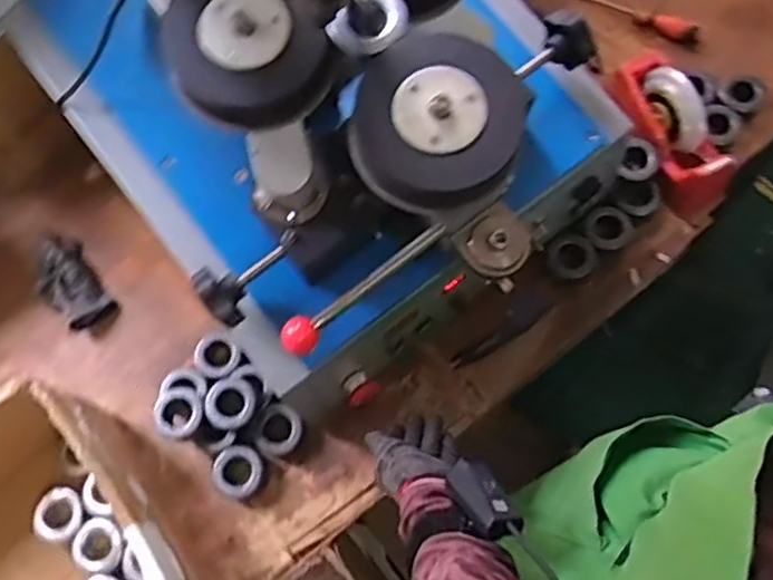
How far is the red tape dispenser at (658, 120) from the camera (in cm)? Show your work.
Opposite edges: (631, 58), (713, 205)
Physical size ≈ 22.1 cm
Size in the image = √((713 - 631)² + (205 - 58)²) = 168 px
Focal length ≈ 710 px
Distance from the camera = focal length × physical size / size in the image = 710 × 22.1 / 168 = 93.4 cm
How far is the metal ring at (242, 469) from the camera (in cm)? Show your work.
Opposite edges: (239, 444), (239, 501)
Physical size ≈ 7.0 cm
Size in the image = 501 - 444 = 57 px
Distance from the camera = focal length × physical size / size in the image = 710 × 7.0 / 57 = 87.2 cm
